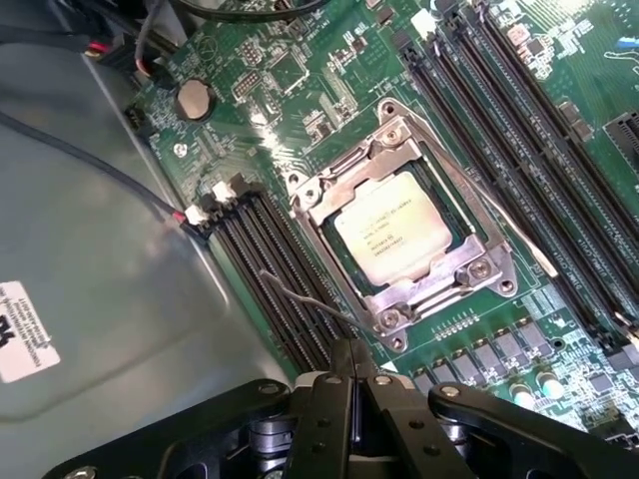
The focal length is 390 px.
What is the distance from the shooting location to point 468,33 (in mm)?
159

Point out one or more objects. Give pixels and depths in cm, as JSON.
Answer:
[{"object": "cpu", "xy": [390, 237], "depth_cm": 17.7}, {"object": "metal-framed socket", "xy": [477, 268], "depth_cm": 16.8}, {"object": "green motherboard", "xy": [300, 90], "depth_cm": 19.1}]

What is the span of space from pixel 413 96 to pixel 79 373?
0.550 ft

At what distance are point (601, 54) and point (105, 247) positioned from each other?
21.2 cm

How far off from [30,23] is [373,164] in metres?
0.193

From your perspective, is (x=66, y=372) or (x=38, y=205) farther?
(x=38, y=205)

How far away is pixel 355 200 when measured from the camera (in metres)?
0.181

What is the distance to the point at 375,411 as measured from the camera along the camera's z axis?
9.6cm

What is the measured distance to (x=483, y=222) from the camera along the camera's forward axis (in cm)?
16.9

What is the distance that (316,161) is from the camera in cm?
19.2

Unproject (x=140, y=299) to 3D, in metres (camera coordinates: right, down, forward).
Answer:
(-0.074, 0.023, 0.163)

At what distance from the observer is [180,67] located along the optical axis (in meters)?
0.212

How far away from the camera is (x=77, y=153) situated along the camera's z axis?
0.570 ft

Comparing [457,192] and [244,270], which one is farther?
[244,270]

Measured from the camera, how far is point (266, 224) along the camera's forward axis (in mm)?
204

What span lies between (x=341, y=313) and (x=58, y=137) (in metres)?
0.154

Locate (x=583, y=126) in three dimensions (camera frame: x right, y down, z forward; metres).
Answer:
(0.105, -0.047, 0.153)

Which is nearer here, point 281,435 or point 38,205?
point 281,435
